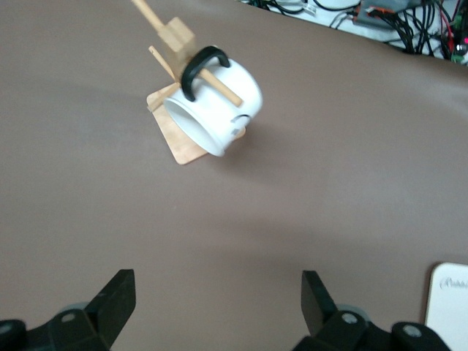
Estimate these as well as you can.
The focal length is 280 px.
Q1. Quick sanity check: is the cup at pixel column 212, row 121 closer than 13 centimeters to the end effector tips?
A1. No.

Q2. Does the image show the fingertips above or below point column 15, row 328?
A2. Above.

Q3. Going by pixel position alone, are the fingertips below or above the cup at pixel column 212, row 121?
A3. Below.

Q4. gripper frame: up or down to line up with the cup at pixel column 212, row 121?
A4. Up.

